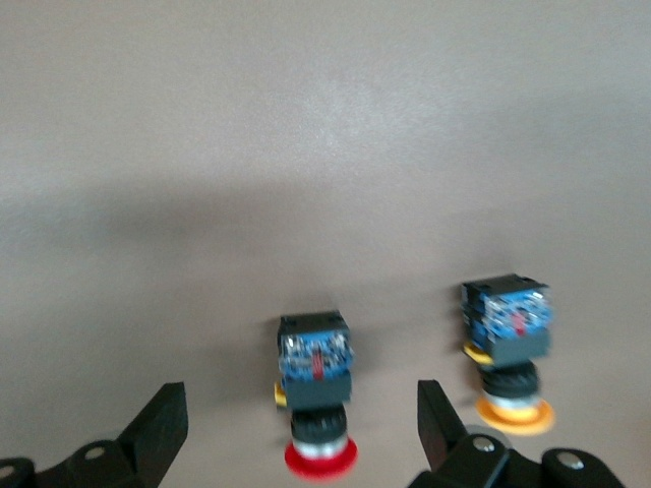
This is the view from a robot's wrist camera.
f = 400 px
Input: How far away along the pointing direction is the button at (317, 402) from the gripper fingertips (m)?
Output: about 0.022 m
